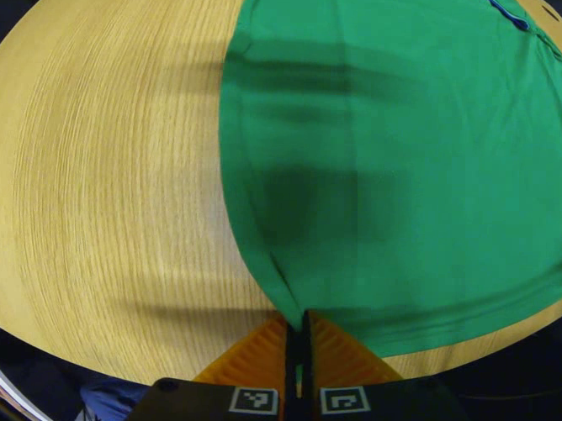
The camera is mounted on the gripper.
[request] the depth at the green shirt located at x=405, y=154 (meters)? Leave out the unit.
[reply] 0.141
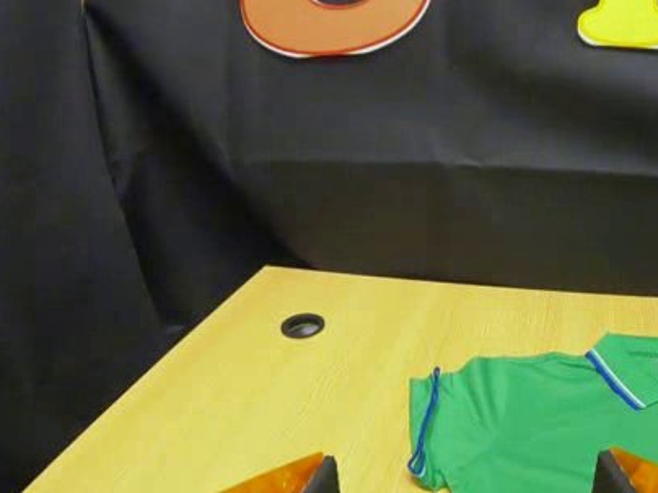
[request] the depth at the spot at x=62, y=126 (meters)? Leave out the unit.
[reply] 0.686
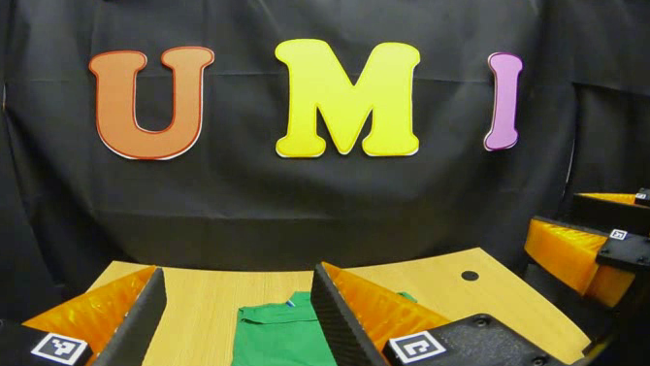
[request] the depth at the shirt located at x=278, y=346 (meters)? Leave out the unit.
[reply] 0.507
